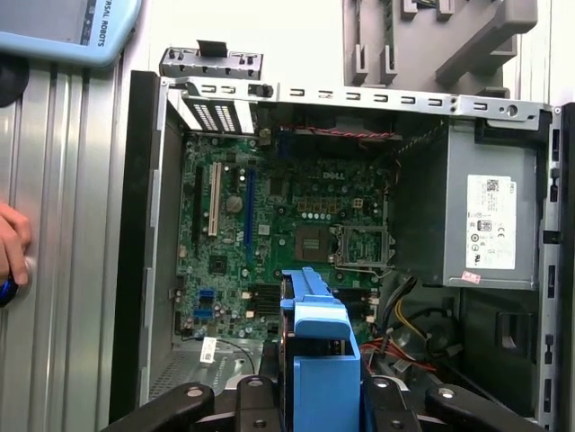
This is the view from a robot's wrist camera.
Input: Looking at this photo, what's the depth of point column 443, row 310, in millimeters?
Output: 442mm
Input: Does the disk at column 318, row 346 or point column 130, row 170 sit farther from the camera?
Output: Point column 130, row 170
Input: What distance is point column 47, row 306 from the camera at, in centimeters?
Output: 43.3cm
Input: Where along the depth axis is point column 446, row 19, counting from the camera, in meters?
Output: 0.453m
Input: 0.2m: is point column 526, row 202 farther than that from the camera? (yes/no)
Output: Yes
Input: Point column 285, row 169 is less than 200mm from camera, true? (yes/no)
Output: No
